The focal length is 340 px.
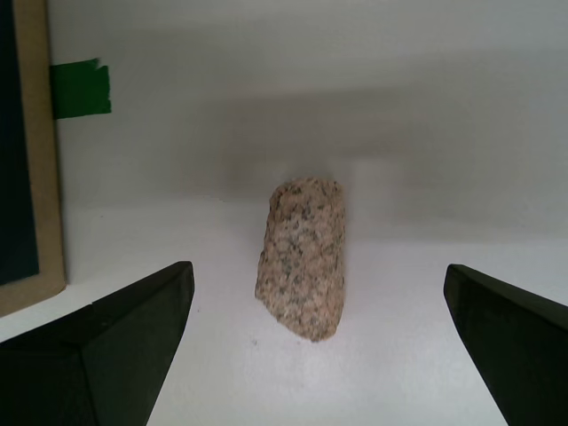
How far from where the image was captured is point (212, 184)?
16.5 centimetres

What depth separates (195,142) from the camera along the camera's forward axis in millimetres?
165

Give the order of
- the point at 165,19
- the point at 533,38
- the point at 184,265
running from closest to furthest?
the point at 184,265 → the point at 533,38 → the point at 165,19

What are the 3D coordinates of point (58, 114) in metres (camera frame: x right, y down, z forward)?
(-0.120, -0.052, 0.178)

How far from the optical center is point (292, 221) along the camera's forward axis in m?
0.132

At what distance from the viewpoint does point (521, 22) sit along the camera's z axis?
0.135 meters

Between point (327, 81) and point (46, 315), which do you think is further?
point (46, 315)

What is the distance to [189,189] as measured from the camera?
0.551ft

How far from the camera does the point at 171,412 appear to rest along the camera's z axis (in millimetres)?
181

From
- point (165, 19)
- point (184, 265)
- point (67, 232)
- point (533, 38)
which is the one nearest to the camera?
point (184, 265)

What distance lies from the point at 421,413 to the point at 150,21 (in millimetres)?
223

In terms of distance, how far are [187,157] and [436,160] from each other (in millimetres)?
113

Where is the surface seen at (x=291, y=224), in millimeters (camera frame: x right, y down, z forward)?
(1, 4, 132)

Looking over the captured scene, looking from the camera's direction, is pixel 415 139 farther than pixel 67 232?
No

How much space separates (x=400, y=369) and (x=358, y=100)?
0.401ft

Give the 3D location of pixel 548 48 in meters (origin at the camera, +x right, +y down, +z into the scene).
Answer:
(0.102, -0.065, 0.134)

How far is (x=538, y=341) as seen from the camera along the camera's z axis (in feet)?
0.234

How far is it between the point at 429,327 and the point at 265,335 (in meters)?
0.075

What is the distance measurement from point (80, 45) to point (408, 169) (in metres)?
0.171

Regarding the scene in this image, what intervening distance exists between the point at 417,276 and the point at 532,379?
7.9 cm

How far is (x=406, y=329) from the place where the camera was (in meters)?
0.155

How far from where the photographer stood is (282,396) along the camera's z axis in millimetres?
169

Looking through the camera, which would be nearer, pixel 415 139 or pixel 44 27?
pixel 415 139
